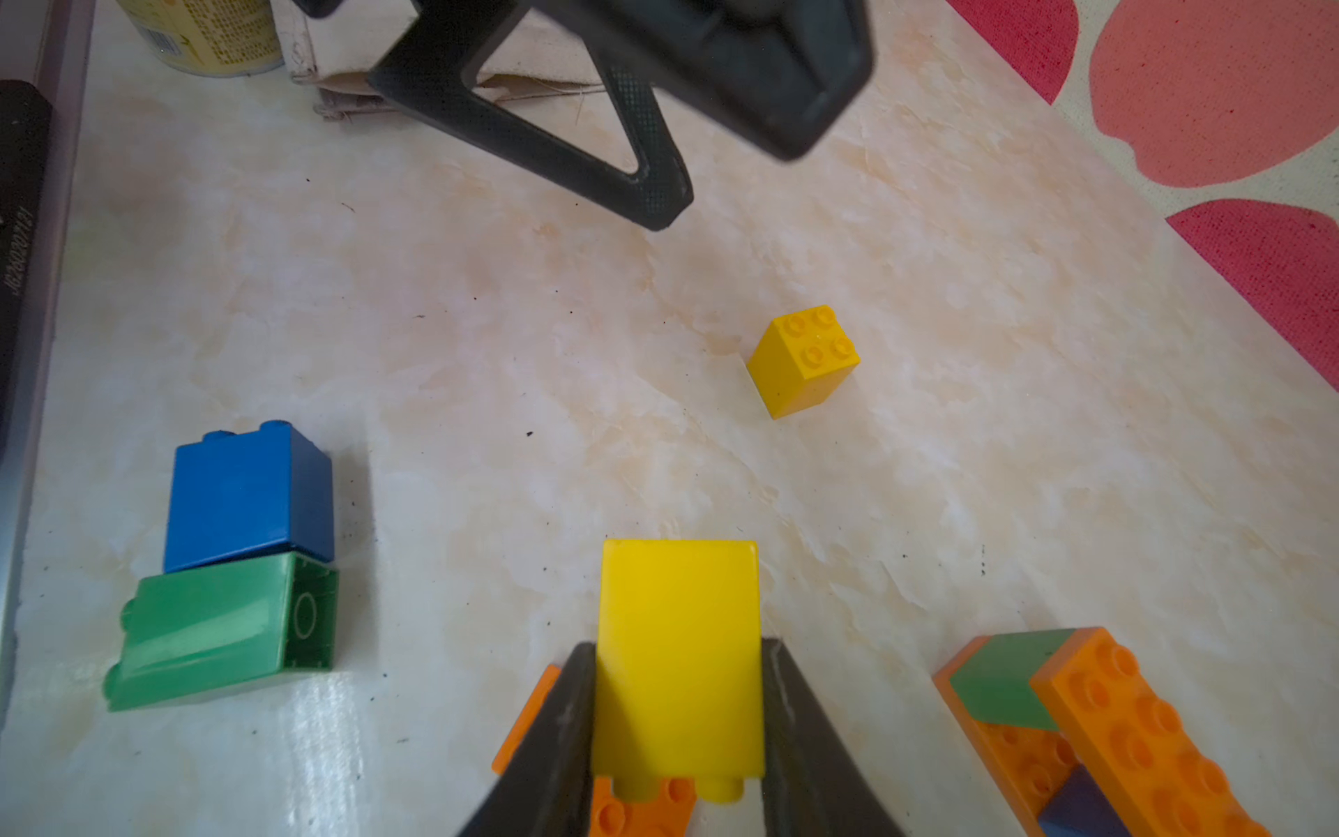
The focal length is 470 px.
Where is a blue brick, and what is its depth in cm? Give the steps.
Location: (253, 483)
Opposite edges: (242, 434), (250, 556)
Apparent span = sqrt((250 - 242)^2 + (556 - 434)^2) = 122 px
Actual span ≈ 3.9 cm
Depth = focal length * actual span / apparent span = 470 * 3.9 / 122 = 15.0 cm
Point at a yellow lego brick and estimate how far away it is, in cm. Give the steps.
Location: (681, 614)
Opposite edges: (597, 670), (761, 672)
Apparent span = sqrt((761 - 597)^2 + (672 - 670)^2) = 164 px
Actual span ≈ 3.0 cm
Depth = focal length * actual span / apparent span = 470 * 3.0 / 164 = 8.6 cm
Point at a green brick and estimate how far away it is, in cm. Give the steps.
Location: (220, 626)
Opposite edges: (207, 566), (230, 685)
Apparent span = sqrt((230 - 207)^2 + (685 - 566)^2) = 121 px
Actual span ≈ 3.2 cm
Depth = focal length * actual span / apparent span = 470 * 3.2 / 121 = 12.4 cm
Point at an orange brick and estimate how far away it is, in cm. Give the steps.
Location: (1164, 786)
Opposite edges: (1100, 787), (1181, 726)
Apparent span = sqrt((1181 - 1100)^2 + (787 - 726)^2) = 101 px
Actual span ≈ 3.1 cm
Depth = focal length * actual span / apparent span = 470 * 3.1 / 101 = 14.4 cm
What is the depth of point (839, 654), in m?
0.194
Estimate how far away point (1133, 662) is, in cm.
15.0
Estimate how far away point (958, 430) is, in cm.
25.9
